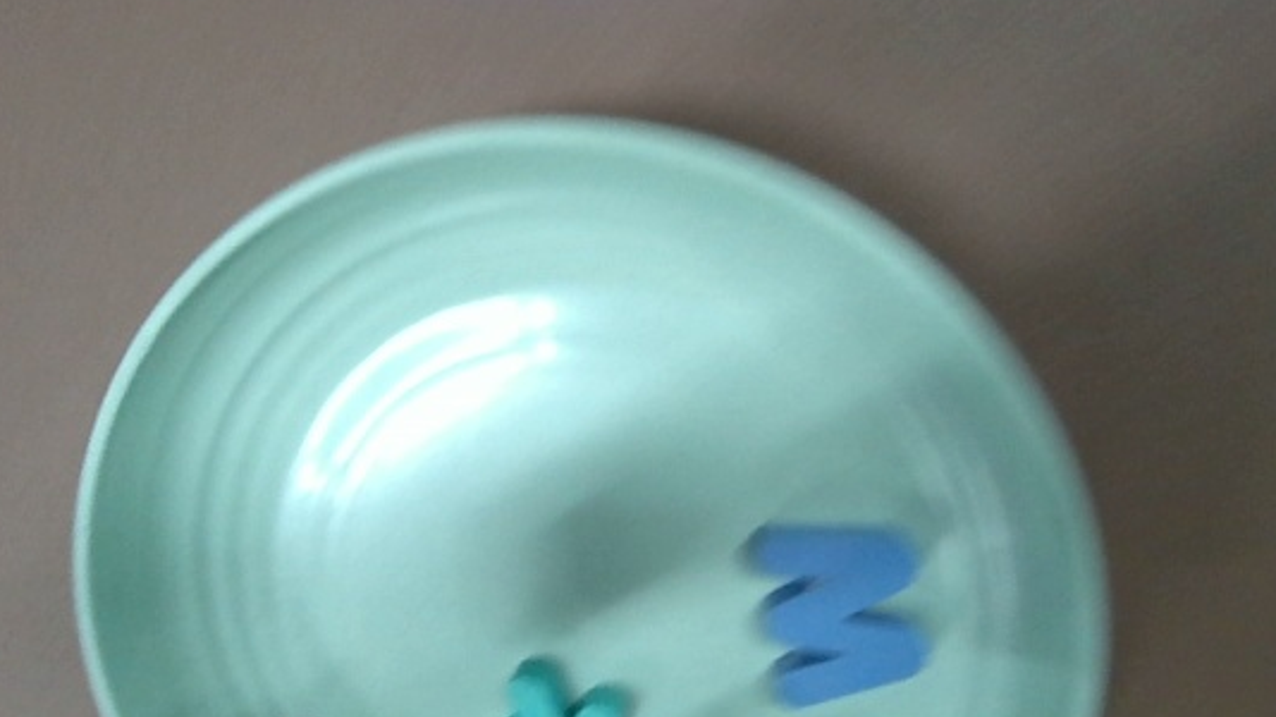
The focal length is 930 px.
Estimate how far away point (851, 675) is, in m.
0.188
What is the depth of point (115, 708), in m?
0.194
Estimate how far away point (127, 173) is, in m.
0.192
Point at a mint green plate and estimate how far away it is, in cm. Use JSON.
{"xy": [228, 376], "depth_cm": 18.7}
